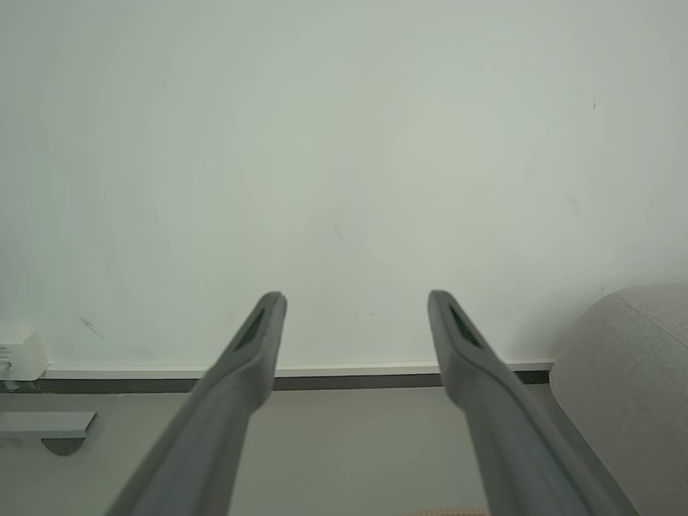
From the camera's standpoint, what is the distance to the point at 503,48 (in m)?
0.515

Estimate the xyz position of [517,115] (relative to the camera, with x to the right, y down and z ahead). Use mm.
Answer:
(276, -226, 554)

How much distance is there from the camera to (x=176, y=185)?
0.560 m

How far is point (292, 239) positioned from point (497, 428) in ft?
1.853

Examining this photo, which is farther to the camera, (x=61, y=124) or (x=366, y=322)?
(x=366, y=322)

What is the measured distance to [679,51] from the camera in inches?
20.81

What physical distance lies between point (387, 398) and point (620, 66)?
2.376ft

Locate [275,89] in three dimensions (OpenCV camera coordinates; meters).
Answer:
(-0.099, -0.245, 0.516)

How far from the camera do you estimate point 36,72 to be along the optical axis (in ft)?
1.587

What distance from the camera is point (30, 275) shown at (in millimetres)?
601

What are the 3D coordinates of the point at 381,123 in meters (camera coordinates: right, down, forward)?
(0.058, -0.207, 0.546)

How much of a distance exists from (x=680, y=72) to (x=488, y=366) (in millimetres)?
768

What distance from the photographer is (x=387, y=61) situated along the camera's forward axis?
512 mm

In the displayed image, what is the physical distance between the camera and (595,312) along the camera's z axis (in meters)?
0.568

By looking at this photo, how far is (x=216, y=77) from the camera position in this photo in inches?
19.87

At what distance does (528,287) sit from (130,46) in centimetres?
77.8

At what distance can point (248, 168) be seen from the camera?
558 millimetres

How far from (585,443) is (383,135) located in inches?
23.97

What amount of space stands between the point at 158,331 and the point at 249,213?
0.306 m

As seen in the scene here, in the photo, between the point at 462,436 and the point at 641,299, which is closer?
the point at 641,299

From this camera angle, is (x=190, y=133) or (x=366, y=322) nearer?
(x=190, y=133)
